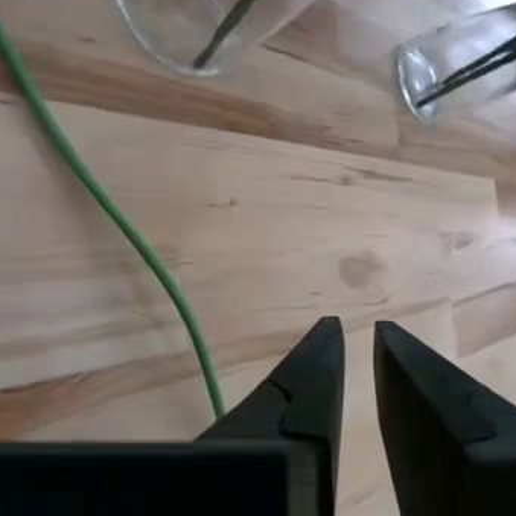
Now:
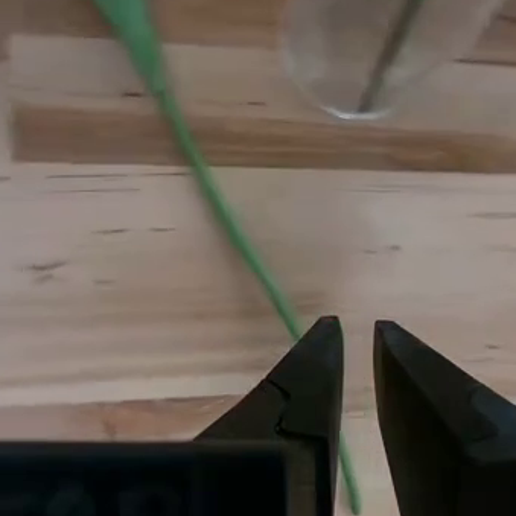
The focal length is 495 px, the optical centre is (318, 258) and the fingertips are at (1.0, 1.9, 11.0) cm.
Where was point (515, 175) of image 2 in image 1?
[310, 146]
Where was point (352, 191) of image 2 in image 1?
[191, 144]
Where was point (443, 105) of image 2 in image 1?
[252, 79]
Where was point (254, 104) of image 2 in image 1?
[91, 40]
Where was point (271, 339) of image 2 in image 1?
[127, 300]
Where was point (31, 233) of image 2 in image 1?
out of view
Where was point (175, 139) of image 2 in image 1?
[4, 60]
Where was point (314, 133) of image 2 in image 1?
[148, 82]
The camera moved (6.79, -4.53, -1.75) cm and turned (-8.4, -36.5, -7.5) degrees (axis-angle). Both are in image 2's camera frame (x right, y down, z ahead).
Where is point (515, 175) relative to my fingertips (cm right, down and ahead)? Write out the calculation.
In image 1: (310, 146)
Lens distortion: small
Without the rotation = (310, 146) rotated by (8.4, 36.5, 7.5) degrees = (710, 50)
Disparity in x = 710 - 515 = 195 px
Pixels from centre = 710 - 318 = 392 px
Depth = (focal length · move right - pixels from centre · move ahead) / disparity = (495 · 6.79 - 392 · (-1.75)) / 195 = (3361.05 - (-686)) / 195 = 4047.05 / 195 = 20.8 cm
Right of the camera = (x - centre x) · depth / focal length = (515 - 318) · 20.8 / 495 = 8.3 cm
Down from the camera = (y - centre y) · depth / focal length = (175 - 258) · 20.8 / 495 = -3.5 cm
Offset = (right, down, depth) - fingertips = (8.3, -3.5, 20.8) - (1.0, 1.9, 11.0) = (7.3, -5.4, 9.8) cm
Is that point where the fingertips would close? no
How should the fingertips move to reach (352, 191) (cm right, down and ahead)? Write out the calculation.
In image 1: (191, 144)
Lens distortion: small
Without the rotation = (191, 144) rotated by (8.4, 36.5, 7.5) degrees = (545, 58)
Disparity in x = 545 - 352 = 193 px
Pixels from centre = 545 - 318 = 227 px
Depth = (focal length · move right - pixels from centre · move ahead) / disparity = (495 · 6.79 - 227 · (-1.75)) / 193 = (3361.05 - (-397.25)) / 193 = 3758.3 / 193 = 19.5 cm
Right of the camera = (x - centre x) · depth / focal length = (352 - 318) · 19.5 / 495 = 1.3 cm
Down from the camera = (y - centre y) · depth / focal length = (191 - 258) · 19.5 / 495 = -2.6 cm
Offset = (right, down, depth) - fingertips = (1.3, -2.6, 19.5) - (1.0, 1.9, 11.0) = (0.3, -4.5, 8.5) cm
Is that point where the fingertips would close? no
